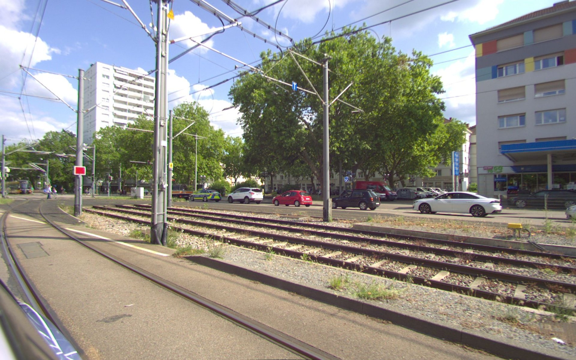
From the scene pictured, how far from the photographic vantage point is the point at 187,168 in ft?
219

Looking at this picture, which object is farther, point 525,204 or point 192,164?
point 192,164

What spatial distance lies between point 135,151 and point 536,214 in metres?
68.5

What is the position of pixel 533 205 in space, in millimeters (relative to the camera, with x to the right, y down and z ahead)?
(16838, 1751, 20186)

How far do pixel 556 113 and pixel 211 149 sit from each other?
211 feet

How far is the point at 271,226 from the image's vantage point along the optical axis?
12.1m

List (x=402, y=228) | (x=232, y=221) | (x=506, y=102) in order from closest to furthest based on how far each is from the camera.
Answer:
(x=402, y=228), (x=232, y=221), (x=506, y=102)

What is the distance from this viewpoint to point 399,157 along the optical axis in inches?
2302

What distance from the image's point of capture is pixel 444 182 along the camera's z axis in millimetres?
74900

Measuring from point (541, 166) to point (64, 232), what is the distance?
130 feet

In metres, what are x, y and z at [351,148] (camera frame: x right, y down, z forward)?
(8.43, -3.65, 37.24)

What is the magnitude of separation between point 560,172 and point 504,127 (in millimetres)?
6679

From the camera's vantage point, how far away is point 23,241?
799cm

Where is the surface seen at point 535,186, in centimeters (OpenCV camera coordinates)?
(2615, 74, 3110)

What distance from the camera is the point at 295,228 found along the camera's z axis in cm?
1277

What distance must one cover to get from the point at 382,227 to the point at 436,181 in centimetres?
7376

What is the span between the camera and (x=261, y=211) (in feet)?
63.2

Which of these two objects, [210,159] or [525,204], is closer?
[525,204]

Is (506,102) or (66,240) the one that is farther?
(506,102)

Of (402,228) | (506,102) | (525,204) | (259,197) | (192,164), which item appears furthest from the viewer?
(192,164)

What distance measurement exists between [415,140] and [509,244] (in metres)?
36.5

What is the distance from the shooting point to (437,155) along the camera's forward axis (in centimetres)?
6153

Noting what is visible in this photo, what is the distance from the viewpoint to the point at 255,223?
14.3m
